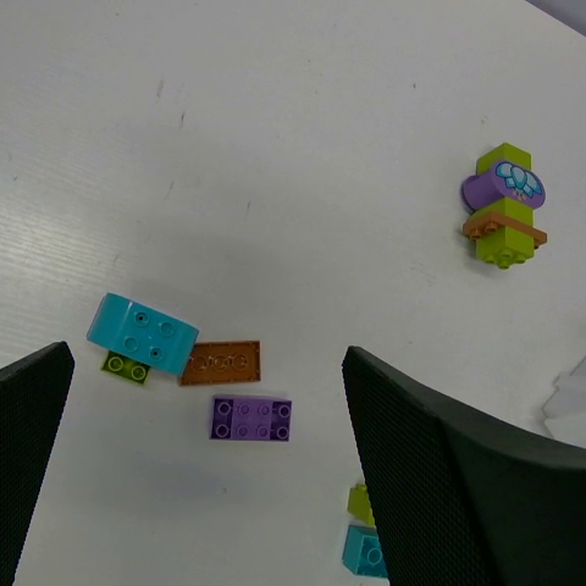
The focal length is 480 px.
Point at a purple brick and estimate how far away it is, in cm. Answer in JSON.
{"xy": [252, 418], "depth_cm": 35.8}
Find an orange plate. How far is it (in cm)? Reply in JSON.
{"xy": [221, 363], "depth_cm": 36.6}
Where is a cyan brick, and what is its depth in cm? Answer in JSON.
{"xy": [143, 330], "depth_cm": 28.1}
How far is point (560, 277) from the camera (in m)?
0.474
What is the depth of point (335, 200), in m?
0.406
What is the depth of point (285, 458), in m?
0.382
